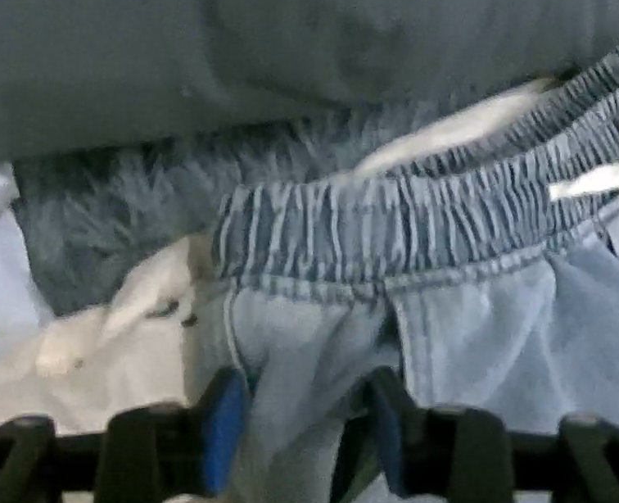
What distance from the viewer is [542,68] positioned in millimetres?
302

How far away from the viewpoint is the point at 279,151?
284 millimetres

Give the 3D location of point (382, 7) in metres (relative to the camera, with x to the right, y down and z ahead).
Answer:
(0.028, -0.091, 0.216)

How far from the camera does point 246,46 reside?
0.685 feet

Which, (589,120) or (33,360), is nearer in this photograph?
(33,360)

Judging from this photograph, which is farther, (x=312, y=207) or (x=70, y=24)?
(x=312, y=207)

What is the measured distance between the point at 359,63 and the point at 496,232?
0.283ft

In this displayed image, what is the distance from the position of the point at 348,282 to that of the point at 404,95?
4.42 inches

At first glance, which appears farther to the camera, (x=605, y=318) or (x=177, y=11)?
(x=605, y=318)

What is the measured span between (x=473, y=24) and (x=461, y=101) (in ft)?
0.276

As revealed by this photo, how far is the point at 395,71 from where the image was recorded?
0.827 feet

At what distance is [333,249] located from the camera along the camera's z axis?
0.693 ft

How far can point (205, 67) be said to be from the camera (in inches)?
8.29

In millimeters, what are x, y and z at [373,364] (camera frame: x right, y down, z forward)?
(21, 37, 195)

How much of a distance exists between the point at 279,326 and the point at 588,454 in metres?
0.126

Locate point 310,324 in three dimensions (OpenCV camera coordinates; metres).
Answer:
(0.000, 0.024, 0.200)

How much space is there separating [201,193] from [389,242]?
94 millimetres

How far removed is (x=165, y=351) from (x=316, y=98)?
12.0cm

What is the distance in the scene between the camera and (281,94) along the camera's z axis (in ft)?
0.792

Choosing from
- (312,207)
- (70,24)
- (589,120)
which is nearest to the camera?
(70,24)

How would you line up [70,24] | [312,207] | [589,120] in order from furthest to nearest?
1. [589,120]
2. [312,207]
3. [70,24]

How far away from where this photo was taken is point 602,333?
242 mm

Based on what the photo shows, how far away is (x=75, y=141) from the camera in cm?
21.9
